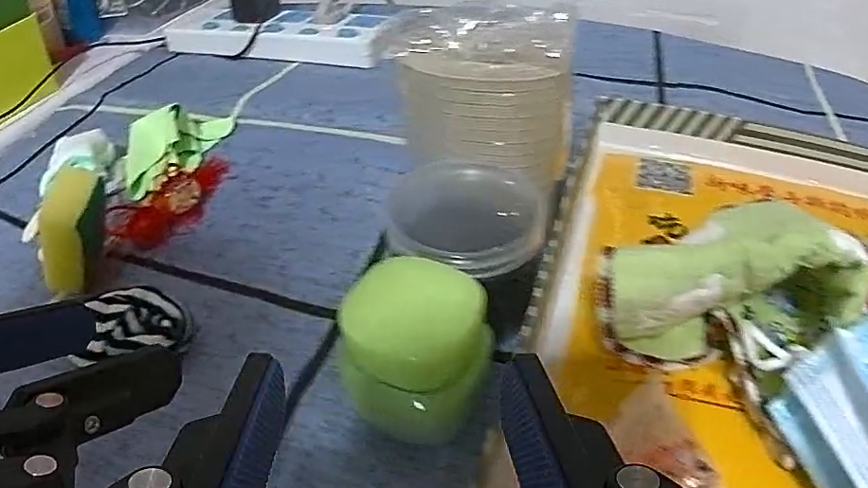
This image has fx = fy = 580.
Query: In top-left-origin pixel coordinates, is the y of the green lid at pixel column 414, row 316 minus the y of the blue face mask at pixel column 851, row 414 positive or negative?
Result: negative
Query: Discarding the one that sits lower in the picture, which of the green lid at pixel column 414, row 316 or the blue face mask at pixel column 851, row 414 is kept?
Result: the green lid
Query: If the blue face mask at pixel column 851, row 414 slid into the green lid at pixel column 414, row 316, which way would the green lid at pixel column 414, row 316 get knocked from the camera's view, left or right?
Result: left
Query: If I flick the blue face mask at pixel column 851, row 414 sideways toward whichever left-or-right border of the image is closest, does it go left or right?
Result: right
